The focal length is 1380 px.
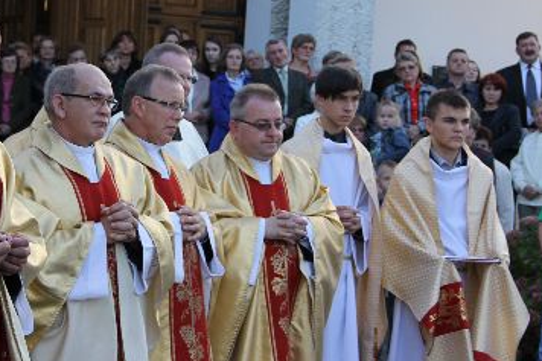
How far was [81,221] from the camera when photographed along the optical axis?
5545 mm

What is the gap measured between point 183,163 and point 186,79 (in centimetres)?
43

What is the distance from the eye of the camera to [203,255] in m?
6.16

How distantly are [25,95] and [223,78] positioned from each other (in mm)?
1864

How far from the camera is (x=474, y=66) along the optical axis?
14.1 m

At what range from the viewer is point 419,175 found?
7333 millimetres

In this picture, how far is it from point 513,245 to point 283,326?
5.41m

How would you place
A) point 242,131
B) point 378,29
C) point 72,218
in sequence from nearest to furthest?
point 72,218
point 242,131
point 378,29

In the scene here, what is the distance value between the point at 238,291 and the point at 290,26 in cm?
773

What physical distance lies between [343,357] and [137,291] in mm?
1772

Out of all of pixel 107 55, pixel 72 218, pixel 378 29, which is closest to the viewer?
pixel 72 218

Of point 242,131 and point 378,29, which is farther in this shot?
point 378,29

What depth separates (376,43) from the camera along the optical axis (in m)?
16.3

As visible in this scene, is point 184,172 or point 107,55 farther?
point 107,55

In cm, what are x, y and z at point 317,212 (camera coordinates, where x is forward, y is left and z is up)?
(681, -23, -16)

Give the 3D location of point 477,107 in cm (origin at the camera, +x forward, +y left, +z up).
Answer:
(1338, -197, 70)

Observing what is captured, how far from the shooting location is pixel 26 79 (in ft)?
41.8

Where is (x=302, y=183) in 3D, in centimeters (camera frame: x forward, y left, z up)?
(684, -15, -1)

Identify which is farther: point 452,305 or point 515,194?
point 515,194

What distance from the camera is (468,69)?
13.8 metres

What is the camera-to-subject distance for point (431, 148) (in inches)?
294

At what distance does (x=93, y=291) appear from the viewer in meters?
5.42

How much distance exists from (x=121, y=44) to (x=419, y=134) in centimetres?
304
